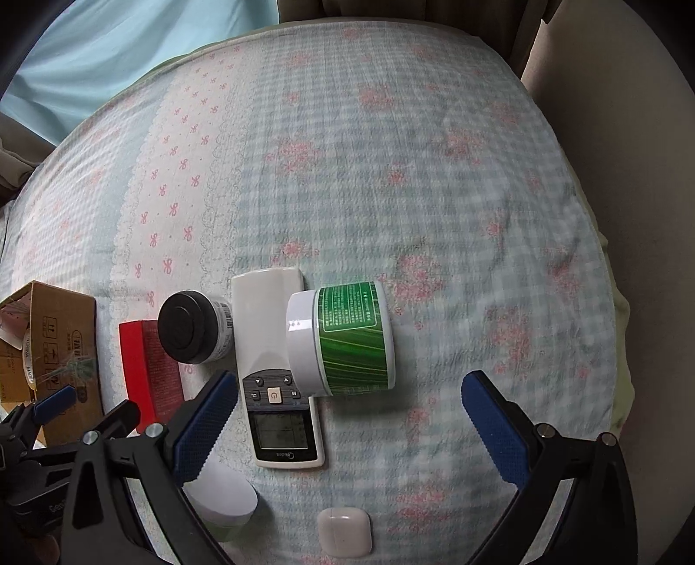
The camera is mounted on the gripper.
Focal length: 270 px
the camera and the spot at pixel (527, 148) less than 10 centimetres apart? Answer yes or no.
no
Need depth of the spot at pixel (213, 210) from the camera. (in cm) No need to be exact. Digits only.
22
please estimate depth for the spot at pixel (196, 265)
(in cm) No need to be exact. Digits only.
21
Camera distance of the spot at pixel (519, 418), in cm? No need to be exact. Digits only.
7
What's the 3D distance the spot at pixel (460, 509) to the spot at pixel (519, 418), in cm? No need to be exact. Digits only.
18
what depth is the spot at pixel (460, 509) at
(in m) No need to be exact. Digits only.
0.16
